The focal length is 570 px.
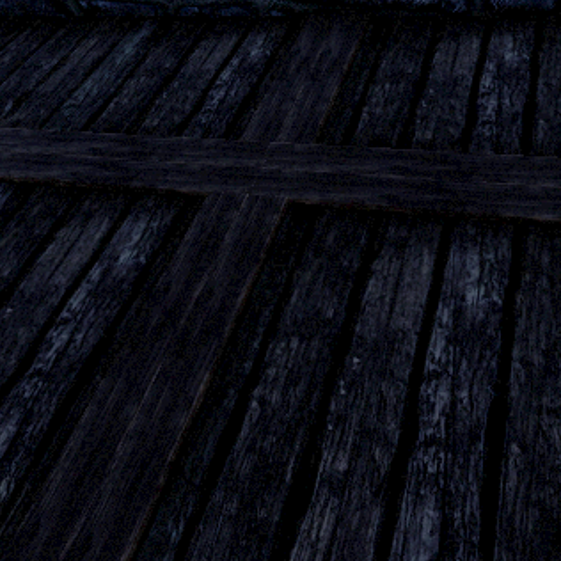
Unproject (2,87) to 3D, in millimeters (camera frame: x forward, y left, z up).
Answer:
(3077, 1334, 934)

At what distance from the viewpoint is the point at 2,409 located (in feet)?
5.70

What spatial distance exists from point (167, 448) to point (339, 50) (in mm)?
1951

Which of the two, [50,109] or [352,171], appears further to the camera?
[50,109]

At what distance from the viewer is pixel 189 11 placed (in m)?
3.21

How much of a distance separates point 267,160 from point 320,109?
1.18 ft

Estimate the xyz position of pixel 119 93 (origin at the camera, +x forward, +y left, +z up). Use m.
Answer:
(2.82, 0.72, 0.86)

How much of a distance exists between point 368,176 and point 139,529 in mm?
1336

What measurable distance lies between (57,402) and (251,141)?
120 cm

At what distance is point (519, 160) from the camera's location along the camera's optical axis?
1.92m

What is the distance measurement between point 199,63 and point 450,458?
227 cm

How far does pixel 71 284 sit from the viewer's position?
2.04 m

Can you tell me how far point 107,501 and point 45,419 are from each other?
0.37m

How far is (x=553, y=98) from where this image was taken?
7.08 feet

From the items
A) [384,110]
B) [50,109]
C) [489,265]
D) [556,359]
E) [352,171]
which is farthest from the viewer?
[50,109]

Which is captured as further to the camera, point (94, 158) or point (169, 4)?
point (169, 4)

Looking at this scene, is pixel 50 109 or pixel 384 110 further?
pixel 50 109

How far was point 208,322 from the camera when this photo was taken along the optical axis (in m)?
1.74

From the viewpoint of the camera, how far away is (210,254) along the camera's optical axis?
1932mm

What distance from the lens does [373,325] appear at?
164 cm

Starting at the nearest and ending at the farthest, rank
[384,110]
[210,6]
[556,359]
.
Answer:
[556,359]
[384,110]
[210,6]

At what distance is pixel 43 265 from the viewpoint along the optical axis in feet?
6.97

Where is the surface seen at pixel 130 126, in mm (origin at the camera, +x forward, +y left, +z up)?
(2635, 628, 658)
